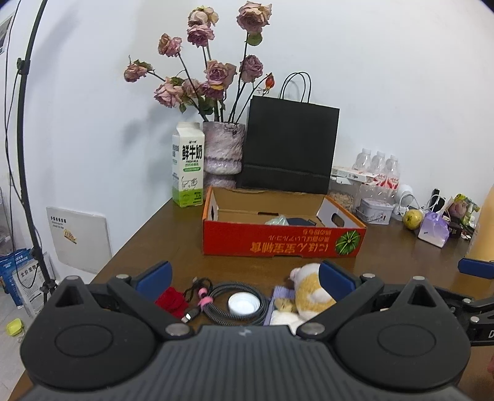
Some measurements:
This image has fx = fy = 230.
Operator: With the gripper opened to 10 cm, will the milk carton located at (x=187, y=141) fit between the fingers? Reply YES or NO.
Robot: YES
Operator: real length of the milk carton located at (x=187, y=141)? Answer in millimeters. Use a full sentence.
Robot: Lengthwise, the milk carton located at (x=187, y=141) comes in at around 234 mm.
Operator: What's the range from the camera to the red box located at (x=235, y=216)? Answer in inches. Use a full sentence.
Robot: In camera coordinates, the red box located at (x=235, y=216) has a depth of 23.8 in.
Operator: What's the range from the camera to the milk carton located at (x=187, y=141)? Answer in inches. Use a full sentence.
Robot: Relative to the camera, the milk carton located at (x=187, y=141) sits at a depth of 22.8 in.
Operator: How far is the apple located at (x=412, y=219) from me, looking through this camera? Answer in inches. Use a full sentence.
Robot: The apple located at (x=412, y=219) has a depth from the camera of 23.8 in.
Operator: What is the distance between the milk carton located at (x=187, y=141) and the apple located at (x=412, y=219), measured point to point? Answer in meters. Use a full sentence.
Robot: The vector from the milk carton located at (x=187, y=141) to the apple located at (x=412, y=219) has a length of 0.725 m.
